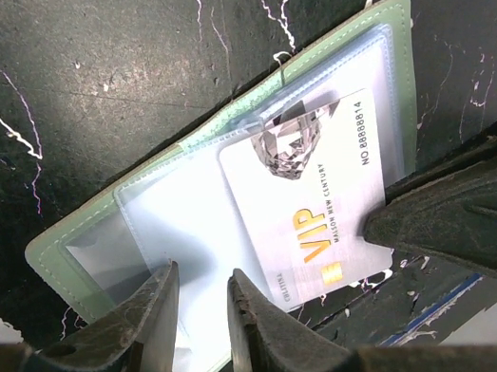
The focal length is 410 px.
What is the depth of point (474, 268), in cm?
14.8
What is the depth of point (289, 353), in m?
0.072
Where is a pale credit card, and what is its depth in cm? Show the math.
Position in the image: (303, 213)
Endpoints: (247, 230), (382, 178)
Apparent span = √((382 - 247)² + (230 - 178)²) = 145 px
Physical span ≈ 5.5 cm
Depth = focal length × physical span / apparent span = 410 × 5.5 / 145 = 15.6 cm
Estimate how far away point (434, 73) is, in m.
0.188
